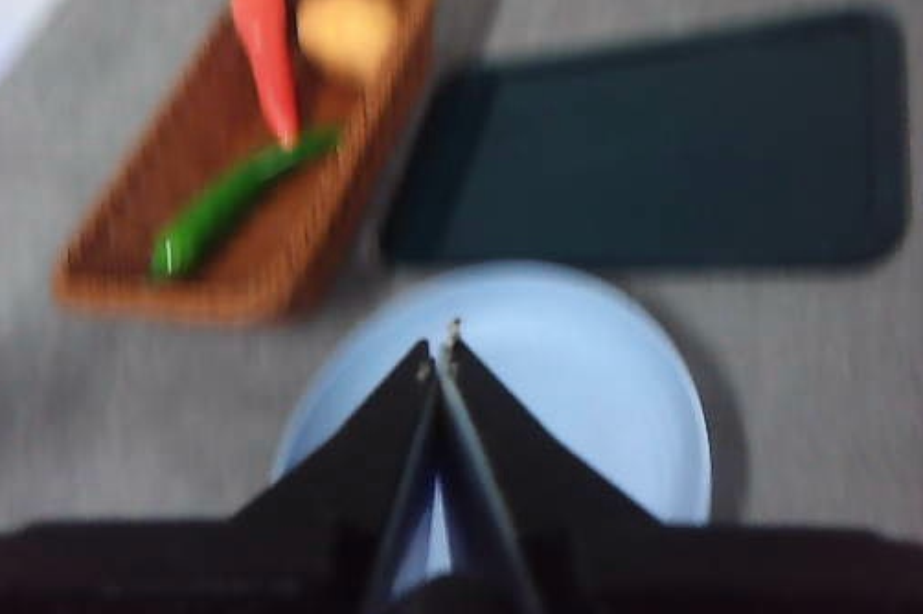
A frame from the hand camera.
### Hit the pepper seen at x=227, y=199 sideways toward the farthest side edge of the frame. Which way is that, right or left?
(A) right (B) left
(A) right

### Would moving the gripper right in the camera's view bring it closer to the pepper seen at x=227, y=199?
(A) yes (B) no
(B) no

